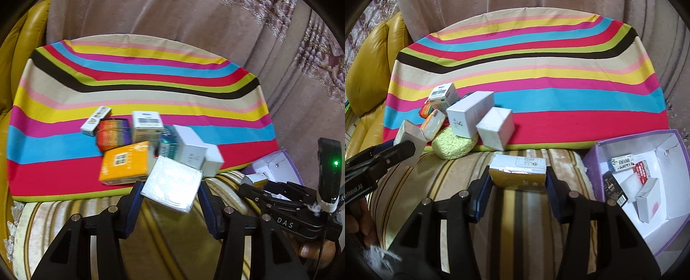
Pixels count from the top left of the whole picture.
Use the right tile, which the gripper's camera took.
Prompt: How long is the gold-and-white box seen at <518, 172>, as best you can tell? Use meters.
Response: 0.04

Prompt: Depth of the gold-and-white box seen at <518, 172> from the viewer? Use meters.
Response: 0.10

